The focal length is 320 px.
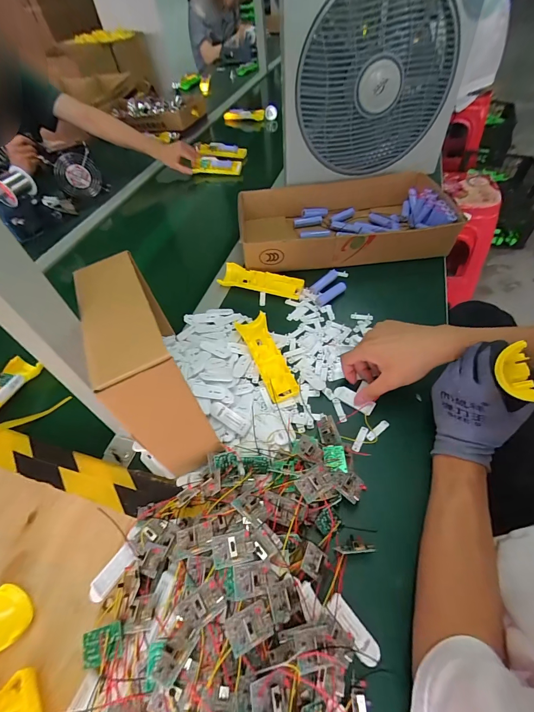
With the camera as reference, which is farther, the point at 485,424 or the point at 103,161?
the point at 103,161

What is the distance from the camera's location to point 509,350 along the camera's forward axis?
0.917 feet

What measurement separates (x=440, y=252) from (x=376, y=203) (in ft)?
0.654

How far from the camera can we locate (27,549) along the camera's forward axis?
361 millimetres

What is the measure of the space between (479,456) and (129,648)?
394 mm

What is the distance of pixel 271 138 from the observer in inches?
47.15

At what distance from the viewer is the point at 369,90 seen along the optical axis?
58.4cm

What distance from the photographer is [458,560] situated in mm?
289

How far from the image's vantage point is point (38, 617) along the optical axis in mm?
320

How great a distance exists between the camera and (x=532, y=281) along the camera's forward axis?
1.477m

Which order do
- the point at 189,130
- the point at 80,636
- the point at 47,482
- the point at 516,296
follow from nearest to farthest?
the point at 80,636
the point at 47,482
the point at 189,130
the point at 516,296

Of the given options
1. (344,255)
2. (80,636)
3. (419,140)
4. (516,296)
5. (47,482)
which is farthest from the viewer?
(516,296)

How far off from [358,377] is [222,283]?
0.311 metres

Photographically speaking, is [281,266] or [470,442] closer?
[470,442]

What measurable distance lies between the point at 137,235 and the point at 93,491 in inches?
43.90

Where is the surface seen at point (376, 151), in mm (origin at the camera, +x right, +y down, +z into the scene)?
(231, -433, 682)

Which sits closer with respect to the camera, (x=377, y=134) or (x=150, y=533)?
(x=150, y=533)

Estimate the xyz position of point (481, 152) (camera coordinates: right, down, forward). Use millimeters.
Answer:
(1177, -1117, 1768)

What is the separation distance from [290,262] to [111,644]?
0.582 m

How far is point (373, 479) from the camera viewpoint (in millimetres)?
393

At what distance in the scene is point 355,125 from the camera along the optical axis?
0.642 meters

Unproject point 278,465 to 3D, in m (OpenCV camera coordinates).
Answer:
(0.014, 0.129, 0.378)

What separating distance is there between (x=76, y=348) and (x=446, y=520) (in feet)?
1.304
